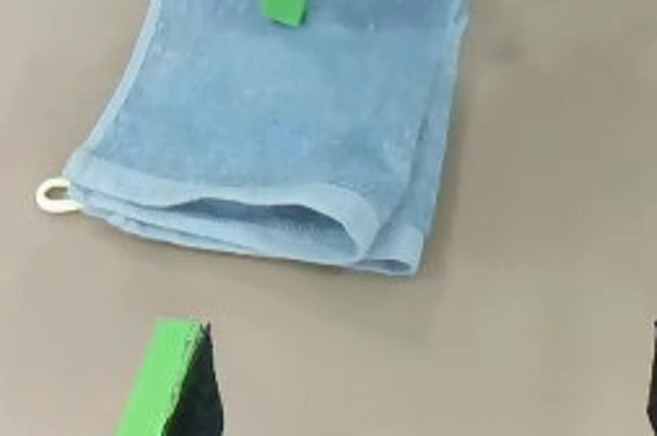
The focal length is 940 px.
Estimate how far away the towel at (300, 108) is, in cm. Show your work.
Physical span: about 18.2 cm
Opposite edges: (123, 83), (447, 129)
Span in pixels = sqrt((447 - 123)^2 + (129 - 83)^2) = 327 px
Distance from the camera = focal length * physical span / span in pixels = 940 * 18.2 / 327 = 52.3 cm
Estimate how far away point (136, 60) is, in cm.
51.1
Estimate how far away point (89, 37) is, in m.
0.529
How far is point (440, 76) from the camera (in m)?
0.508
